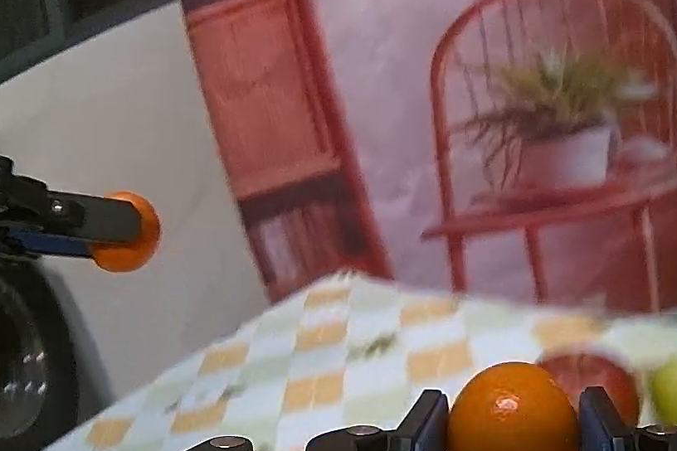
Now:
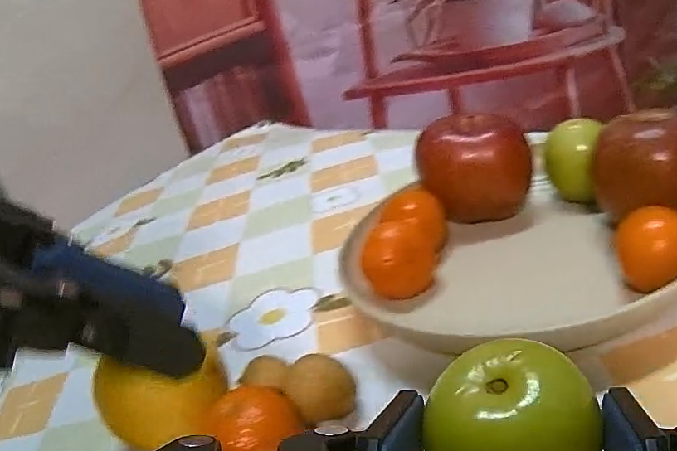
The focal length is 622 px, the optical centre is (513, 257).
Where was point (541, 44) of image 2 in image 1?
[617, 185]
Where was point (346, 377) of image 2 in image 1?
out of view
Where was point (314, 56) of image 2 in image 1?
[391, 197]
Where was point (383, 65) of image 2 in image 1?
[461, 206]
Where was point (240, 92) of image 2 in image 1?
[317, 230]
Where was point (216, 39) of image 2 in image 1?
[293, 174]
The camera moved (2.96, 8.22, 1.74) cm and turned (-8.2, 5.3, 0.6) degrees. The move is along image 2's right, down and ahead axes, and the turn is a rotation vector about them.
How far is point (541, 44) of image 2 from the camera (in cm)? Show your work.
Match in image 1: (617, 185)
Lens distortion: too large to triangulate
Estimated depth ~ 94.9 cm
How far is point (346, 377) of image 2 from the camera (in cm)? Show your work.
Match in image 1: out of view, so can't triangulate
Estimated depth ~ 22.7 cm
